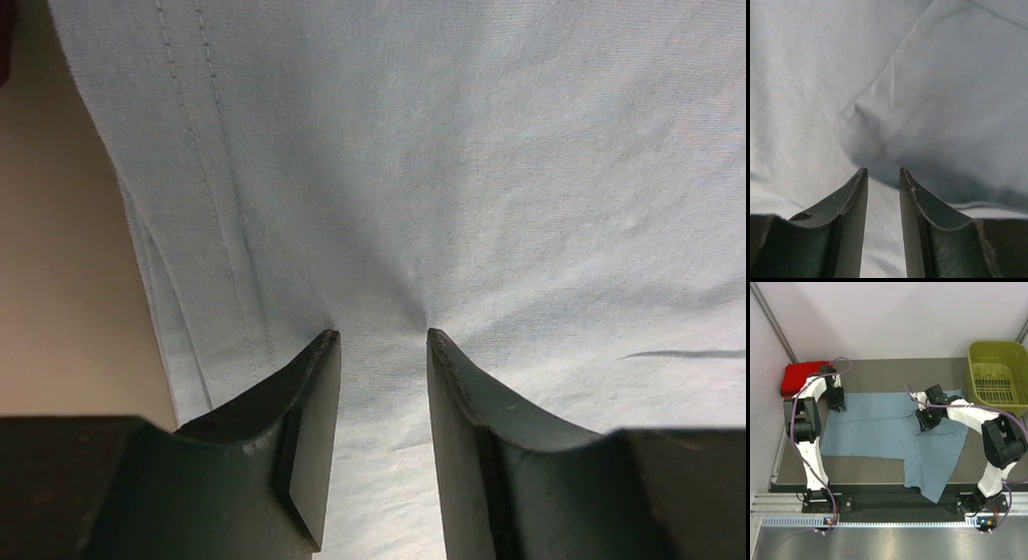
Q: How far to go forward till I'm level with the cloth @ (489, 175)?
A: 2.5 cm
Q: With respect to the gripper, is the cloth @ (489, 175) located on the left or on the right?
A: Right
